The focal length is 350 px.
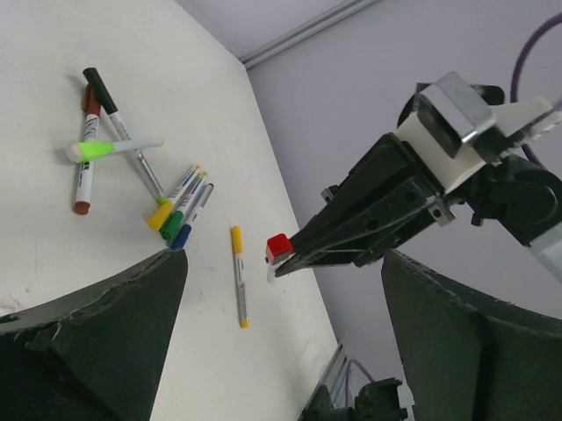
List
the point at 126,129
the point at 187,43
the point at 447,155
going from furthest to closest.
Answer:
the point at 187,43
the point at 126,129
the point at 447,155

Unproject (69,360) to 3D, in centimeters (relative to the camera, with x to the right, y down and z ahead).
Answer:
(-4.4, 3.0, 7.0)

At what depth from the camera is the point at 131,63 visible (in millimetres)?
407

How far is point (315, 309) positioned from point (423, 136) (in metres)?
0.526

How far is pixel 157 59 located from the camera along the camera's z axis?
0.469 m

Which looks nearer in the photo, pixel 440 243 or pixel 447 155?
pixel 447 155

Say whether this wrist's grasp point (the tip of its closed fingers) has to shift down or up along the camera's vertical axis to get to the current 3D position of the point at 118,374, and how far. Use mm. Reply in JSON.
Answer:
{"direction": "down", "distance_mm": 25}

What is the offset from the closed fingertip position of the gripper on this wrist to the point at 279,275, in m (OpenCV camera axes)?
(-0.001, 0.029, 0.110)

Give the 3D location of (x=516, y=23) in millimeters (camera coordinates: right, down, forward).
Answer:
(471, -382, 683)

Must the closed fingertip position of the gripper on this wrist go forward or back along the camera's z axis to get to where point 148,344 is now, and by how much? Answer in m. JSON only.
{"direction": "back", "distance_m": 0.040}

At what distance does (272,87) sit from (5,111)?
682 millimetres

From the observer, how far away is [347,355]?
791 millimetres

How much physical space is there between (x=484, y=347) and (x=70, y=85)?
1.194 ft

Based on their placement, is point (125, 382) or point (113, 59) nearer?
point (125, 382)

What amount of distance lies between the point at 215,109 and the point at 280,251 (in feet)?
1.458

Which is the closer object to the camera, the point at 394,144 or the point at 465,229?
the point at 394,144

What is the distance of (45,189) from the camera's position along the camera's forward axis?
0.251 m

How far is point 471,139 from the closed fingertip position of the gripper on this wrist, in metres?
0.135

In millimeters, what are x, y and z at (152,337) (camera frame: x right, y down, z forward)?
(-42, 41, 113)

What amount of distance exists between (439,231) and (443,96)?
587 mm

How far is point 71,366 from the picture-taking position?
7.0 centimetres

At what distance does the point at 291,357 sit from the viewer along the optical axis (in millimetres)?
525

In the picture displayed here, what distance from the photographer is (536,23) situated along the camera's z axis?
67.1cm

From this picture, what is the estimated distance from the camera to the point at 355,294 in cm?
78.6

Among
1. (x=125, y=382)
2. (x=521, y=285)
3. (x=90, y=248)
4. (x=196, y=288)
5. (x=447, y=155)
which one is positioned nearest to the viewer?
(x=125, y=382)

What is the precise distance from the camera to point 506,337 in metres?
0.063

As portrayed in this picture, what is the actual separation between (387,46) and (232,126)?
1.368ft
